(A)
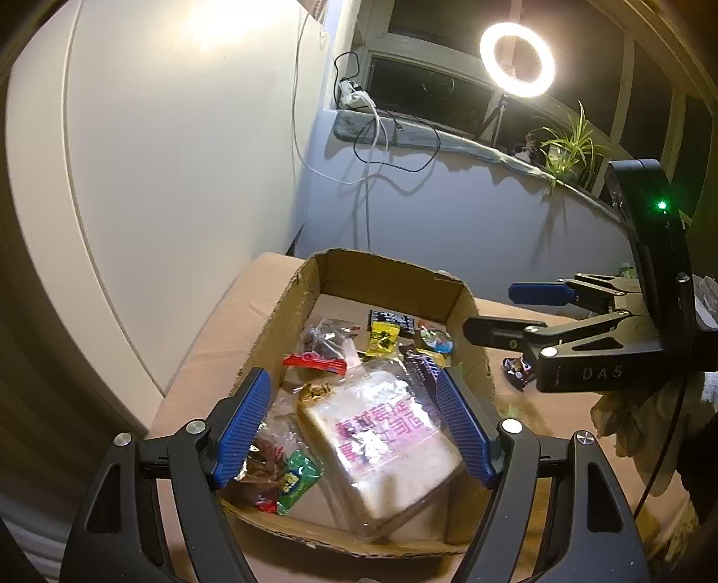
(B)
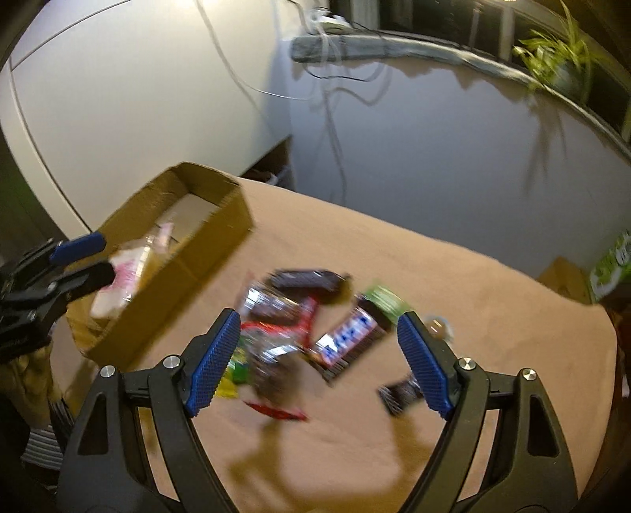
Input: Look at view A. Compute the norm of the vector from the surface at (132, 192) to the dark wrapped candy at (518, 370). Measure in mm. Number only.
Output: 392
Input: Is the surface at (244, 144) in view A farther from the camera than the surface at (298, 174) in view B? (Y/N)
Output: N
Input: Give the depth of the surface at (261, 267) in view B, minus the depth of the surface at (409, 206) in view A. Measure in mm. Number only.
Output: -445
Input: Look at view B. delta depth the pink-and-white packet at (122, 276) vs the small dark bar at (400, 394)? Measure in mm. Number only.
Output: 48
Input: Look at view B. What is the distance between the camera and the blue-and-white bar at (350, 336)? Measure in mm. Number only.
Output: 186
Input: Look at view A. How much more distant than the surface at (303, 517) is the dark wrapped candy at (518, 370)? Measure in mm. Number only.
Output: 125
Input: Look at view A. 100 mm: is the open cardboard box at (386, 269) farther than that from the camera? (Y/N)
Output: Y
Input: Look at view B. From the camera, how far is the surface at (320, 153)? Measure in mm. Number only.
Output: 744
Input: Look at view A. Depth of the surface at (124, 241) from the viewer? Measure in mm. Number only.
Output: 133
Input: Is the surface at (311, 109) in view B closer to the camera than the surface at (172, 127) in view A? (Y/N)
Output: N
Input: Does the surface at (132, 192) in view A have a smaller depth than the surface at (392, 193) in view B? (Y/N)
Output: Y
